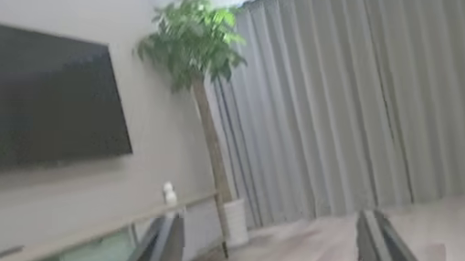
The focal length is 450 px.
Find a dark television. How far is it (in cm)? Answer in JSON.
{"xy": [21, 109], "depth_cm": 218.9}
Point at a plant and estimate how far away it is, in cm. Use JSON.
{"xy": [191, 45], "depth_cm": 341.3}
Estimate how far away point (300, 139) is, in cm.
413.4
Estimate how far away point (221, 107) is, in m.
4.370
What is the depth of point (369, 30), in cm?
377.8
